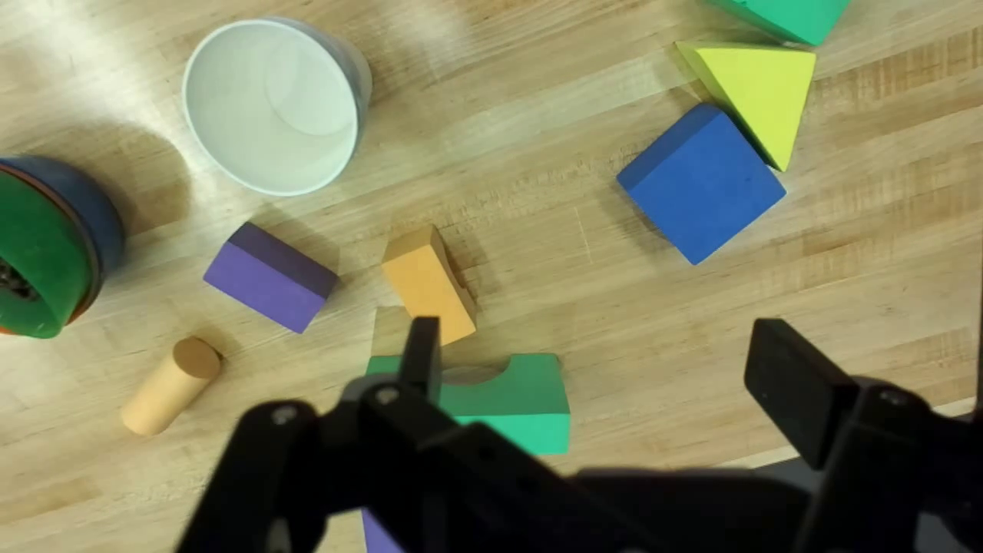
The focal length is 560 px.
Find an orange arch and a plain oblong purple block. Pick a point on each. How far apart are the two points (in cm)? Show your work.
Orange arch: pixel (430, 285), depth: about 38.5 cm
Plain oblong purple block: pixel (265, 285), depth: about 38.2 cm
Difference in the image plane: about 11.2 cm
Depth difference = 38.5 - 38.2 = 0.3 cm
Straight-line distance = sqrt(difference in the image plane^2 + depth difference^2) = sqrt(11.2^2 + 0.3^2) = 11.2 cm
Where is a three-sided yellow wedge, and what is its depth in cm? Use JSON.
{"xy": [760, 92], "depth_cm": 33.3}
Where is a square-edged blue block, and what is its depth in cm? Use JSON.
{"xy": [703, 188], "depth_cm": 36.0}
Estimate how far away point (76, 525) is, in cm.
53.4
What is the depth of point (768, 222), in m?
0.41
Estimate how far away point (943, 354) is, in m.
0.47
